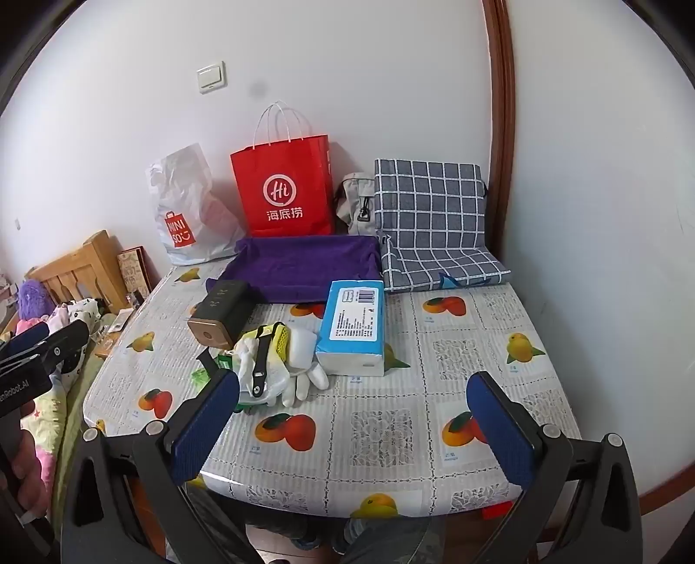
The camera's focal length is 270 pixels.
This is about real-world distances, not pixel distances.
Distance (the spot at [337, 388], the spot at [487, 463]): 0.231 meters
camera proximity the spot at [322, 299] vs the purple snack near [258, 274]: Can't see any purple snack
blue tissue pack (x, y): [354, 325]
sensor-to-black watch strap distance: 0.342 meters
